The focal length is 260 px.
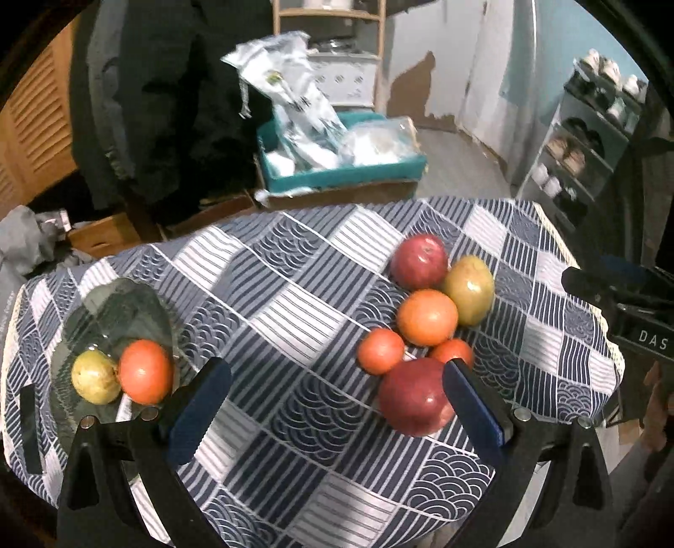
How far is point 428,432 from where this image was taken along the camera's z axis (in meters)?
0.177

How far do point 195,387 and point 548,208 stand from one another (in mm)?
1373

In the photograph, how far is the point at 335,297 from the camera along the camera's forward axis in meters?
0.295

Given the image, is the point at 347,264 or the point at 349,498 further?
the point at 347,264

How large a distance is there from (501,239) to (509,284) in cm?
8.8

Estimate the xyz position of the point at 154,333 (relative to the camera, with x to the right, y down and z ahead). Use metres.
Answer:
(-0.221, 0.060, 0.255)

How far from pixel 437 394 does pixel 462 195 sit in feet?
3.857

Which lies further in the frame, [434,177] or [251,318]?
[434,177]

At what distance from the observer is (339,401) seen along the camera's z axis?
0.229m

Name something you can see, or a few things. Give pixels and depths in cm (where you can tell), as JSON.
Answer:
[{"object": "tabletop", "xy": [295, 295], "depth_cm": 28.7}, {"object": "glass plate", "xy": [122, 304]}]

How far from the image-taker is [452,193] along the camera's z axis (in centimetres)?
108.6

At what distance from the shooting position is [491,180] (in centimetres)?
121.1

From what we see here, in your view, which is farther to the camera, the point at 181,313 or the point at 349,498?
the point at 181,313

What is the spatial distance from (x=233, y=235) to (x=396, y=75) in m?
1.576

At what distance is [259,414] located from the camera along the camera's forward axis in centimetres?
20.3

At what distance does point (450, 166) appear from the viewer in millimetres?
1239

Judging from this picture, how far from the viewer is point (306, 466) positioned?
0.183 m

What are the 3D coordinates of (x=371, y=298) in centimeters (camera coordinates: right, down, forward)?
(4.2, 1.7, 30.2)
